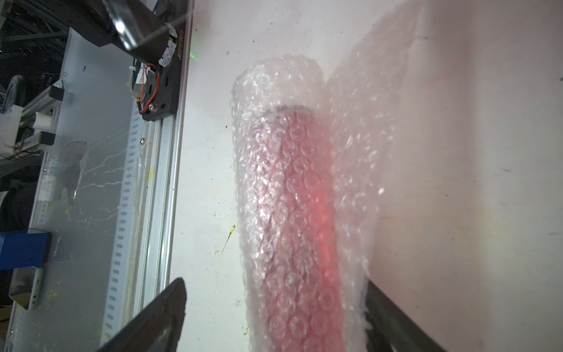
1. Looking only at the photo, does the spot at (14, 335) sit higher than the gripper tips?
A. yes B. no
B.
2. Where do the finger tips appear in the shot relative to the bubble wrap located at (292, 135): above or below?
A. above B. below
B.
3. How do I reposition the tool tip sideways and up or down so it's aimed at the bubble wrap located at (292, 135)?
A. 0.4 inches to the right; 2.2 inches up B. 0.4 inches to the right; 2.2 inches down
A.
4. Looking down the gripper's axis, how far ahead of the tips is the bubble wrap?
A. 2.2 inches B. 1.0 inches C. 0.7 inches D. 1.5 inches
A.
